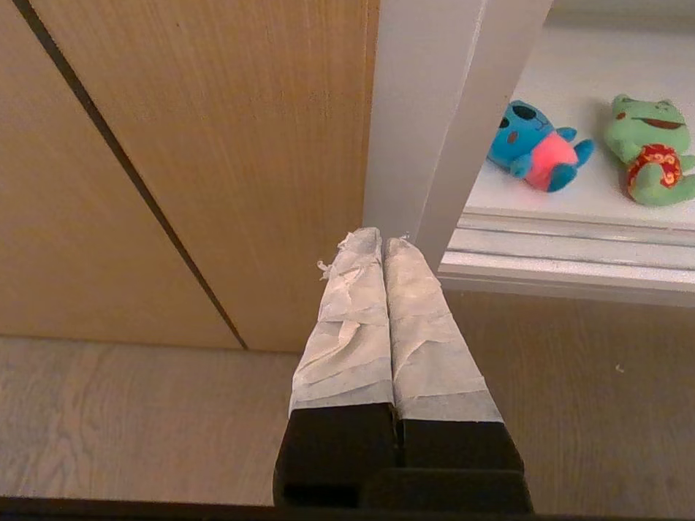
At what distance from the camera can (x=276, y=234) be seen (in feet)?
1.207

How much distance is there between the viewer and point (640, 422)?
67.0 cm

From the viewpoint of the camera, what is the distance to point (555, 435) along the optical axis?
0.661m

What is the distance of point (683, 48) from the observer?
0.881 metres

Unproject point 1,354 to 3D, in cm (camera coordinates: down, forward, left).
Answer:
(14.3, 69.3, 52.4)

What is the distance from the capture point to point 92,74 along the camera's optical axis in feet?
0.757

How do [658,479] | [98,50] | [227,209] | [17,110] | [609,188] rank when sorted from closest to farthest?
[98,50], [17,110], [227,209], [658,479], [609,188]

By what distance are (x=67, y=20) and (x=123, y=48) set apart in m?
0.024

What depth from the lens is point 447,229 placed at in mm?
587

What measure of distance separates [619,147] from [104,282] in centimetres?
72.8

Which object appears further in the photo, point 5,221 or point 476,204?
point 476,204

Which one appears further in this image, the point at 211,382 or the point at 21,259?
the point at 211,382

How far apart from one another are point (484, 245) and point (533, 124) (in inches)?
7.39

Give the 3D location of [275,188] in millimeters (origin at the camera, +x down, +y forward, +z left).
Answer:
(-48, 313, 47)

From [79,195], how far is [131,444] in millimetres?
450

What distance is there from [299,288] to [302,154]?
0.674 ft

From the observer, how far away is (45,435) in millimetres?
645

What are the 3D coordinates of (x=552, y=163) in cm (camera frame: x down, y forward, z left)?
(-13.9, 68.7, -29.2)

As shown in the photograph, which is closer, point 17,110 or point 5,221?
point 17,110

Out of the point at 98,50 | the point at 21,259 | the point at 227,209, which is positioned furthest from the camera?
the point at 21,259

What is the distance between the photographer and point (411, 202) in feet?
1.717

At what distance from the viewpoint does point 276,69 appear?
22.5 cm

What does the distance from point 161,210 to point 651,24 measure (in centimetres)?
99.6
